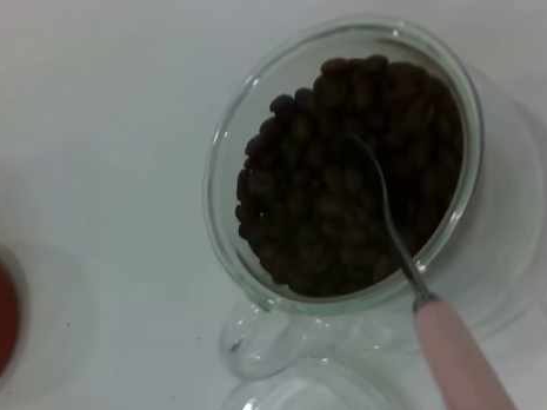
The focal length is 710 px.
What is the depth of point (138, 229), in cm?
35.1
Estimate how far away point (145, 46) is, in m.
0.37
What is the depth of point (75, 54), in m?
0.40
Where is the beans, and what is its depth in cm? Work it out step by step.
Pixel: (317, 200)
Edge pixels: (282, 284), (417, 63)
Size in pixels = sqrt((417 - 282)**2 + (284 - 63)**2) = 259 px
Actual size ~ 7.4 cm
Distance = focal length * actual size / size in pixels = 710 * 7.4 / 259 = 20.3 cm
